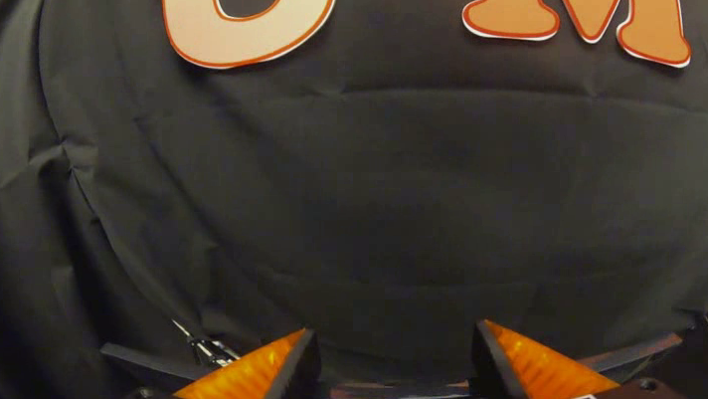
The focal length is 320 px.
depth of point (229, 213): 55 cm
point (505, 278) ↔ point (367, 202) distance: 29 cm
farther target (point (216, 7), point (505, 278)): Point (505, 278)
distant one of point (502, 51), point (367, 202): Point (367, 202)
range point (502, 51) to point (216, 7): 39 cm
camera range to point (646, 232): 39 cm
